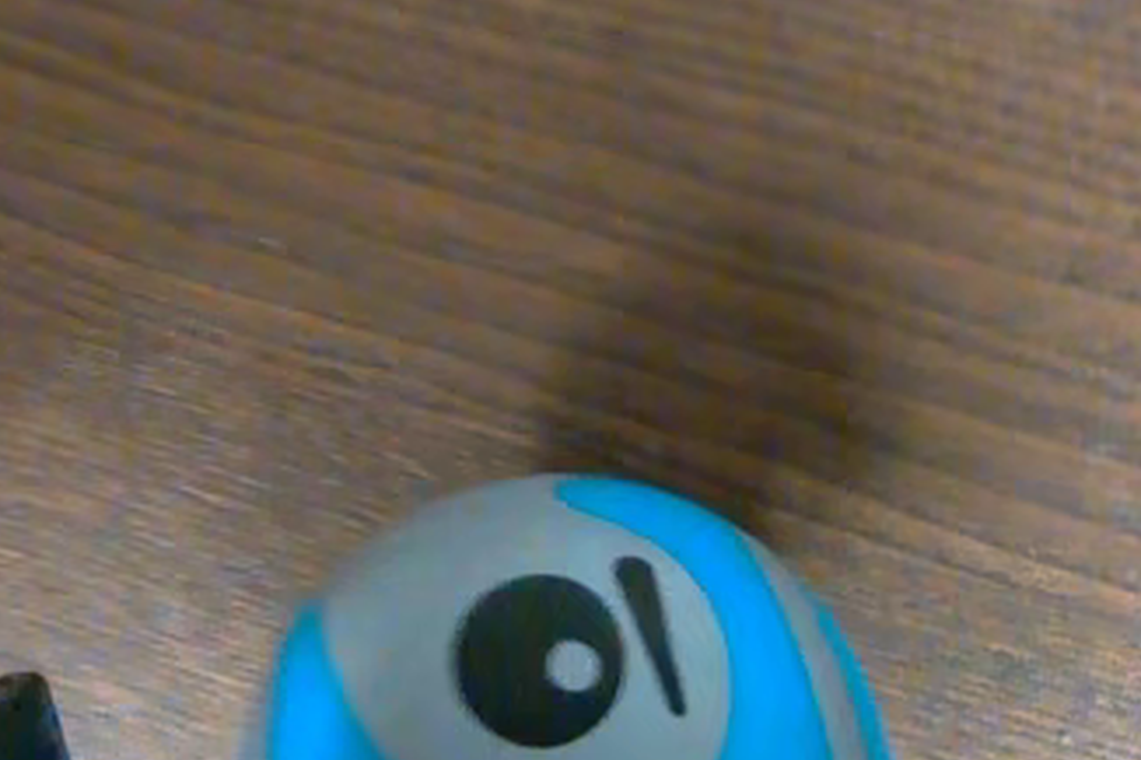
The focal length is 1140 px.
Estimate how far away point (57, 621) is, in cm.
14.9
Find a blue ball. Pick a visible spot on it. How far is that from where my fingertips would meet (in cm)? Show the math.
Where the fingertips would meet: at (615, 731), depth ≈ 9.5 cm
Blue ball: at (565, 747), depth ≈ 8.8 cm
Ahead = object depth - fingertip depth = 8.8 - 9.5 = -0.7 cm
Right of the fingertips ≈ -0.4 cm
Down from the fingertips ≈ -0.1 cm
Distance = √(ahead² + right² + down²) = √((-0.7)² + (-0.4)² + (-0.1)²) = 0.8 cm
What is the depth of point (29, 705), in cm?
8.9
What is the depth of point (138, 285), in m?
0.152
